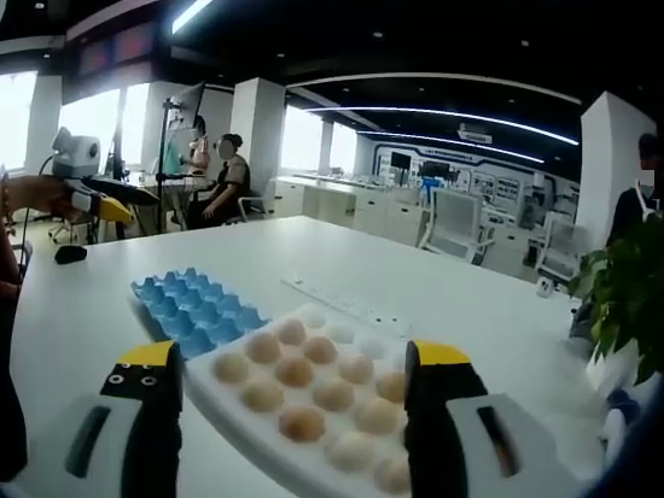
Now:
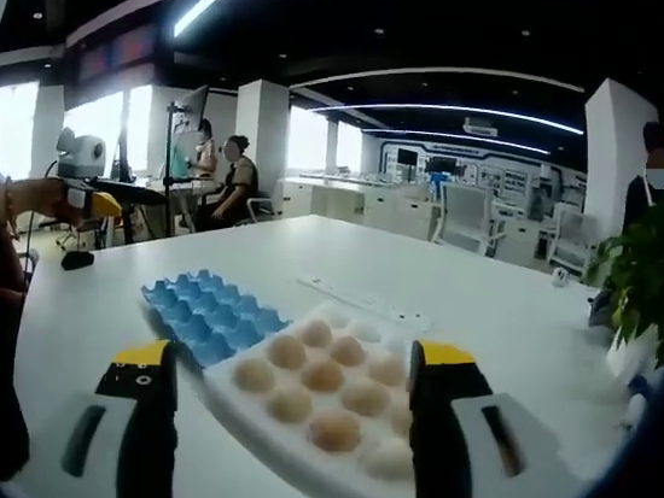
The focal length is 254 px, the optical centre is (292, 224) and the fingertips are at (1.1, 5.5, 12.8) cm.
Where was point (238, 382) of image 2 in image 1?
[217, 374]
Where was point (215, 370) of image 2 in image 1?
[196, 362]
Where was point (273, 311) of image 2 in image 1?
[253, 310]
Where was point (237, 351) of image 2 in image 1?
[217, 345]
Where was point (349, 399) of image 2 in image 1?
[317, 394]
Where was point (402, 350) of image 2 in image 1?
[374, 352]
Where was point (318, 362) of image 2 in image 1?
[291, 358]
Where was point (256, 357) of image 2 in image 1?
[234, 352]
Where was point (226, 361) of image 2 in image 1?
[207, 354]
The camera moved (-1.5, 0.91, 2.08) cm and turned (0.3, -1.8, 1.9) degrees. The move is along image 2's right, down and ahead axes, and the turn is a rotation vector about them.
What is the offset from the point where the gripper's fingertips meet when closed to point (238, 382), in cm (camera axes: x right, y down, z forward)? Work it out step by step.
Same point in image 1: (217, 374)
Lens distortion: too large to triangulate
Estimated depth ≈ 21.5 cm
Right of the camera ≈ -5.5 cm
Down from the camera ≈ 15.9 cm
From the fingertips = (right, down, depth) − fingertips = (-5.5, 15.9, 21.5) − (1.1, 5.5, 12.8) = (-6.6, 10.4, 8.7) cm
Between the fingers? no
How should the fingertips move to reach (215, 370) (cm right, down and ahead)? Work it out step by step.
Same point in image 1: (196, 362)
Lens distortion: too large to triangulate
Estimated depth ≈ 22.7 cm
Right of the camera ≈ -8.2 cm
Down from the camera ≈ 15.5 cm
From the fingertips = (right, down, depth) − fingertips = (-8.2, 15.5, 22.7) − (1.1, 5.5, 12.8) = (-9.3, 10.0, 9.9) cm
Between the fingers? no
